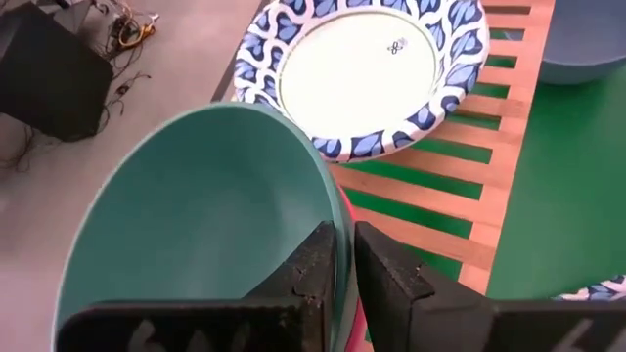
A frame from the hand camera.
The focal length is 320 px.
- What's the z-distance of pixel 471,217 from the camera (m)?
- Roughly 0.203 meters
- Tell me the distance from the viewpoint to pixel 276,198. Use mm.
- Roughly 166 millimeters
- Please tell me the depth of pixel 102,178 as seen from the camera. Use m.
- Roughly 1.825 meters
